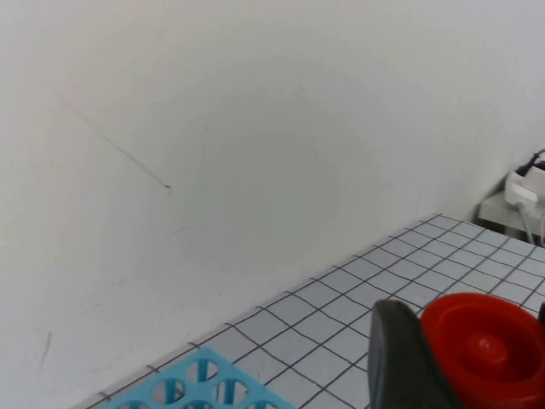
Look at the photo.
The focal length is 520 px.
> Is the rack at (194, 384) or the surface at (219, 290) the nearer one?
the rack at (194, 384)
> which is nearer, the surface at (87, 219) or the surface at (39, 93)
the surface at (39, 93)
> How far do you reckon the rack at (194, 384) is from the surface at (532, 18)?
78.4 cm
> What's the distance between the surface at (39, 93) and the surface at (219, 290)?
27.0 cm
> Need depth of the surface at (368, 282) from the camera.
69.7 cm
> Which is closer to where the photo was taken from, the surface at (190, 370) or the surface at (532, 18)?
the surface at (190, 370)
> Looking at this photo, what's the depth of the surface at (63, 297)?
41.1 cm
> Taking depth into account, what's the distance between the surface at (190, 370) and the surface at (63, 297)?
11.7 cm
